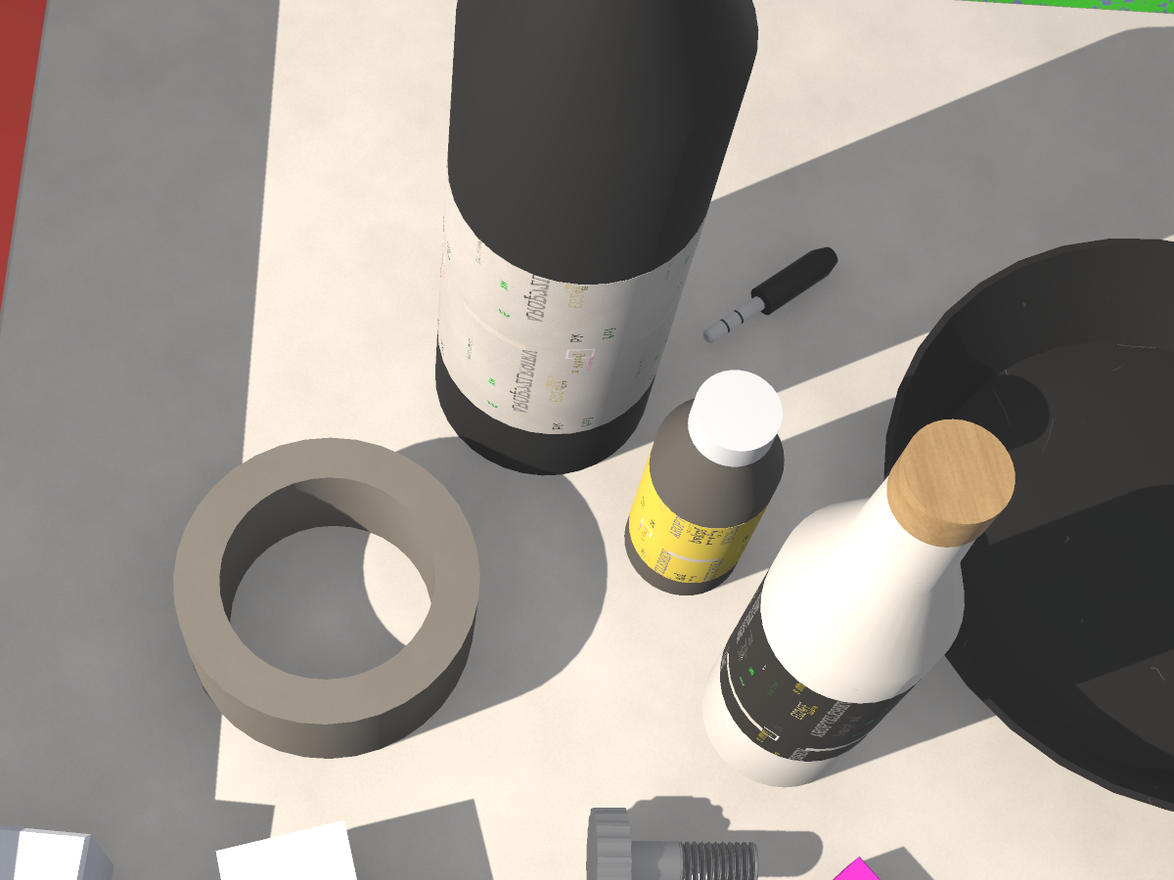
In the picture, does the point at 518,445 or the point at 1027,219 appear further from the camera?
the point at 1027,219

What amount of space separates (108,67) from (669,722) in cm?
37.1

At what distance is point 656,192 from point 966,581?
25.6 centimetres

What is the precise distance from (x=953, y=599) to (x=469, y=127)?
0.200 metres

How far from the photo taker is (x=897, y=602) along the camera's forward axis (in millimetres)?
502

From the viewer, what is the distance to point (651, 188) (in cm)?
50.9

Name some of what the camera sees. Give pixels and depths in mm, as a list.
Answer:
- plug (778, 290): 728 mm

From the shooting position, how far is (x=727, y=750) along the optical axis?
2.119 ft

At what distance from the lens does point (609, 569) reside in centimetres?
68.3

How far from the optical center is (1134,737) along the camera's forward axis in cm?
67.3

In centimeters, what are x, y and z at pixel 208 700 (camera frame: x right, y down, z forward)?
(-14.0, 9.6, 64.5)

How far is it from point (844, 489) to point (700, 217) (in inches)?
7.37

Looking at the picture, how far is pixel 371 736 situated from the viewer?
2.047 feet

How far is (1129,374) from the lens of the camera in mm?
739

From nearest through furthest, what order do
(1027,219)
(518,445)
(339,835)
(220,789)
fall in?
1. (339,835)
2. (220,789)
3. (518,445)
4. (1027,219)

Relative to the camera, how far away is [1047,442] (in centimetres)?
72.2

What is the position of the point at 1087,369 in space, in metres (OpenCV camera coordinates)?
(0.212, -0.030, 0.738)

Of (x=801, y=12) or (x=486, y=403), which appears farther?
(x=801, y=12)
